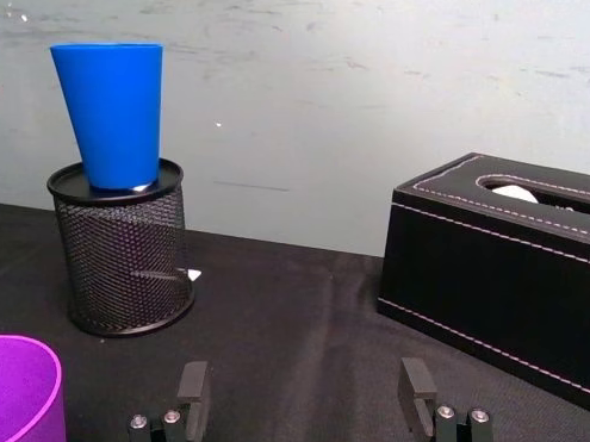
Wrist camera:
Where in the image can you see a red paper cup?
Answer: not found
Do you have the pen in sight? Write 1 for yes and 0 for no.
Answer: 0
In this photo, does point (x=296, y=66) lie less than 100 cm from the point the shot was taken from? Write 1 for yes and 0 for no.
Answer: 1
